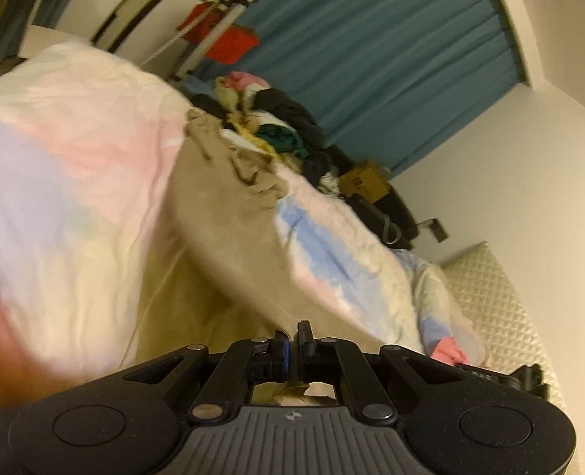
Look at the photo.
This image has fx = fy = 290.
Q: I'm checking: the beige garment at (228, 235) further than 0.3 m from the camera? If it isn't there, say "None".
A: yep
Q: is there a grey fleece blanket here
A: nope
